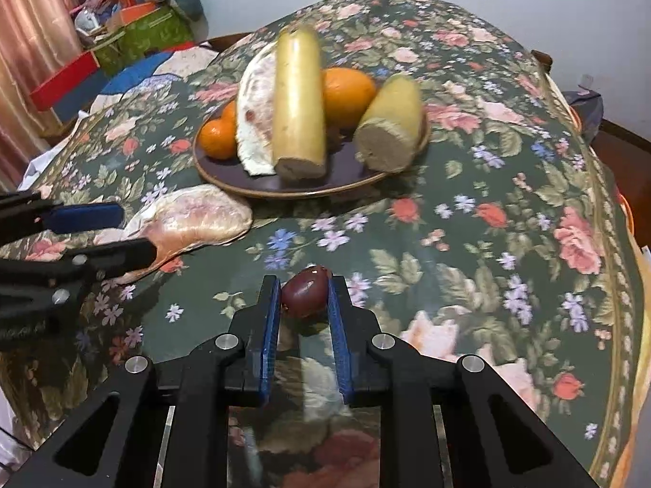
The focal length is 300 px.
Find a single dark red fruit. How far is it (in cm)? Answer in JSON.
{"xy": [304, 292], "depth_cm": 11.1}
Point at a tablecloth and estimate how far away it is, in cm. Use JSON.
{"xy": [500, 232], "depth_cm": 15.5}
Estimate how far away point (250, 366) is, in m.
0.071
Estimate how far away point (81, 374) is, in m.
0.119
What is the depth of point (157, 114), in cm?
29.8
